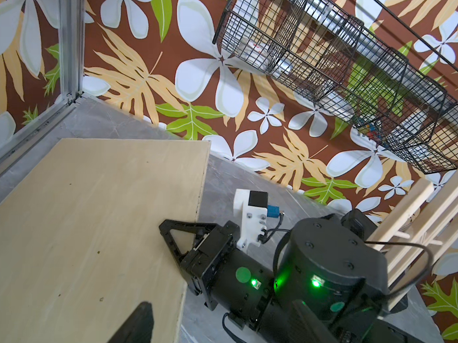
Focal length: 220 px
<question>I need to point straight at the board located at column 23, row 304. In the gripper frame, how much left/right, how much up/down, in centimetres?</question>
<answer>22.1 cm left, then 13.1 cm down</answer>
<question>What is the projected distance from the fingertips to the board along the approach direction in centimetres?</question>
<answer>Around 10.4 cm</answer>
